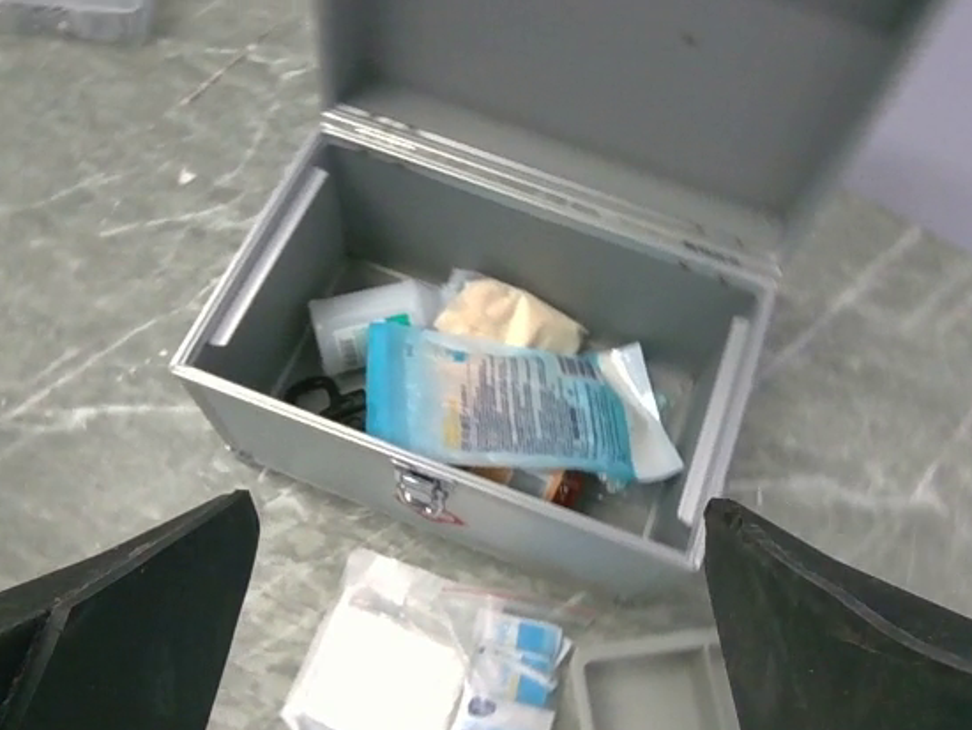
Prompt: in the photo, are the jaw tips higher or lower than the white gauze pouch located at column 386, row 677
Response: The jaw tips are higher in the photo.

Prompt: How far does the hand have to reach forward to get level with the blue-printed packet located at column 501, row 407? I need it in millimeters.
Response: Around 195mm to go.

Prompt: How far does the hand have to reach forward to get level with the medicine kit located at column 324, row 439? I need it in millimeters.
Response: Around 139mm to go.

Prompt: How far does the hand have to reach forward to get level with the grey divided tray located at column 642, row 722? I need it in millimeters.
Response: Around 59mm to go.

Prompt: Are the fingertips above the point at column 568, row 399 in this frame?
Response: No.

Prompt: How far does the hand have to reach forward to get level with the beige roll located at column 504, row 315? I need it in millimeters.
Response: Around 256mm to go.

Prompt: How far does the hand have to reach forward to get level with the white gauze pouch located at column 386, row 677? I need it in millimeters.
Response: Around 71mm to go.

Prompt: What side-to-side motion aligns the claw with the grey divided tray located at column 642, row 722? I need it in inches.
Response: My estimate is 3.2in right.

